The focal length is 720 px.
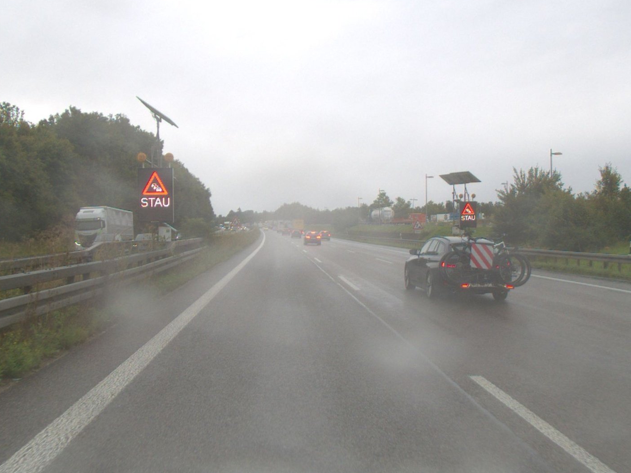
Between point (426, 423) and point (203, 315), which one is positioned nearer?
point (426, 423)

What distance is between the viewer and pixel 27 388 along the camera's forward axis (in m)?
7.16

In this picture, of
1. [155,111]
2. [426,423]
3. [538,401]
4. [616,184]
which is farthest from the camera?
[616,184]

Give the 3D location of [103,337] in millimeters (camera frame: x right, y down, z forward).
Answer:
(-3134, 1429, 10612)

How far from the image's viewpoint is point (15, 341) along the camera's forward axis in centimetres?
781

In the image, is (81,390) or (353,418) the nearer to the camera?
(353,418)

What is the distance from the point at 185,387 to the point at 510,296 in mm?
9230

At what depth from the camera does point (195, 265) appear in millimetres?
24714

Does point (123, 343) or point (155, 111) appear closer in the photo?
point (123, 343)

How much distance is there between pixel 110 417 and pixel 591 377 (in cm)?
517

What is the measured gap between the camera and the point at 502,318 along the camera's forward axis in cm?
1302

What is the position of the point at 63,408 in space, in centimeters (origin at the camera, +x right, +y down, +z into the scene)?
(-223, 145, 634)

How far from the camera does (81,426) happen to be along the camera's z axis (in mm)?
5705

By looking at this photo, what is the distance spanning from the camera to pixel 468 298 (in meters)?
14.7

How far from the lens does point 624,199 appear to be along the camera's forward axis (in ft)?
134

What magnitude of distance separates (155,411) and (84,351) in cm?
339

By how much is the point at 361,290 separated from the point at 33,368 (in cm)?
1294

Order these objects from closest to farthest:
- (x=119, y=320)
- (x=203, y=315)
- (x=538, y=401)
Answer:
(x=538, y=401), (x=119, y=320), (x=203, y=315)

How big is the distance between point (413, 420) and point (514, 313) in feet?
30.1

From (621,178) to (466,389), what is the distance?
140 feet

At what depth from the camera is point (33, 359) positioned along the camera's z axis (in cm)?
760

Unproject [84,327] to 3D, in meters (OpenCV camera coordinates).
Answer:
(-3.43, 1.28, 10.66)

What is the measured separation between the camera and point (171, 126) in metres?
29.9
